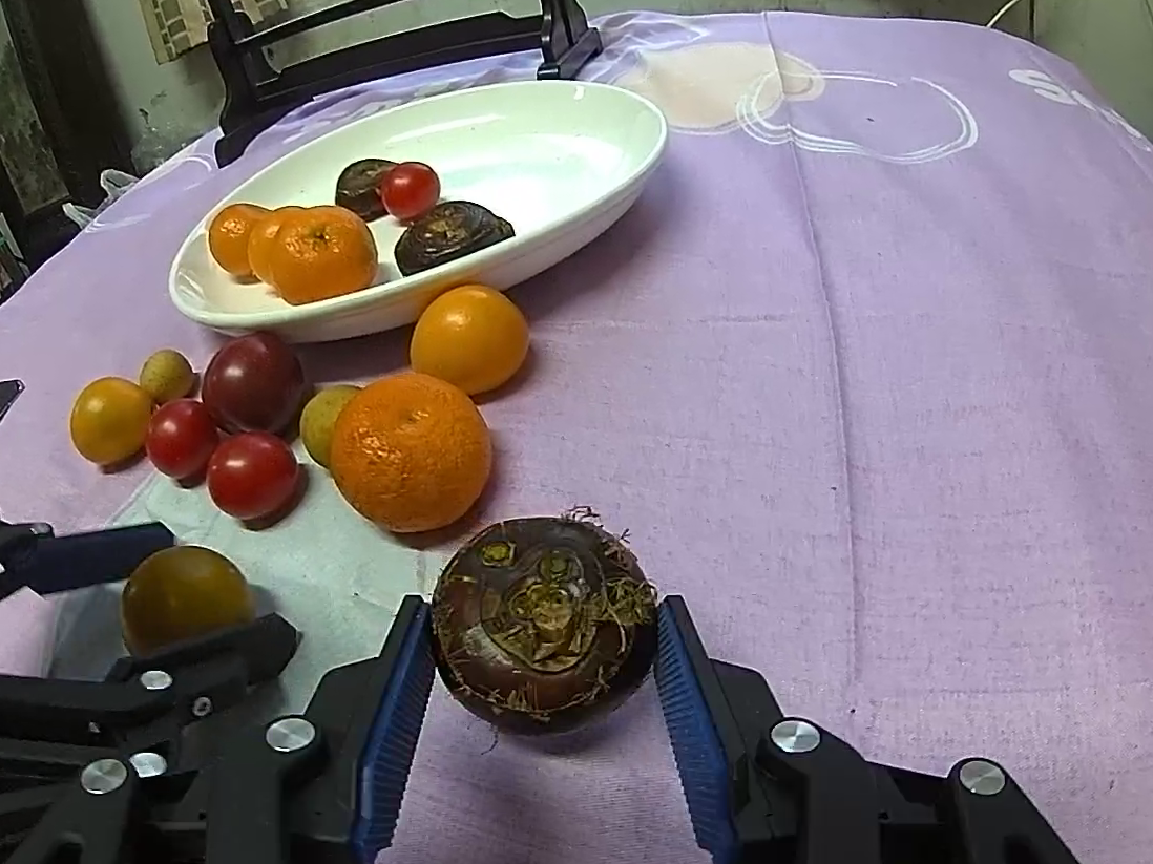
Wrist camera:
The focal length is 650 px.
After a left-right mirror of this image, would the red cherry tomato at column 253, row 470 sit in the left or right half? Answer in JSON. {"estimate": "right"}
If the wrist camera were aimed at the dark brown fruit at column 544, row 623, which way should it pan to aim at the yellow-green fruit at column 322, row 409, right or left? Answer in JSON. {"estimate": "left"}
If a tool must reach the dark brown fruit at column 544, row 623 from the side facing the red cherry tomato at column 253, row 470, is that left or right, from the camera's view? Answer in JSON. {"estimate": "left"}
